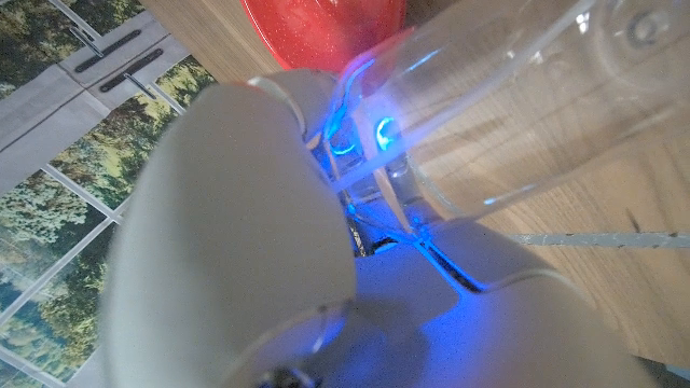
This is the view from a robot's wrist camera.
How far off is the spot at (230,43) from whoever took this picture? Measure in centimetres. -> 37.9 cm
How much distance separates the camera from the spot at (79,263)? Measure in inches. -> 14.5 in
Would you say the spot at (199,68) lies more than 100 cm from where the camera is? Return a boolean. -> false
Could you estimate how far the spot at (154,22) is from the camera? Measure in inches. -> 18.2 in
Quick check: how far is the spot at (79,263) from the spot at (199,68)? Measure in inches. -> 14.6 in
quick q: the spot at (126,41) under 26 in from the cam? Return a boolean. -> true
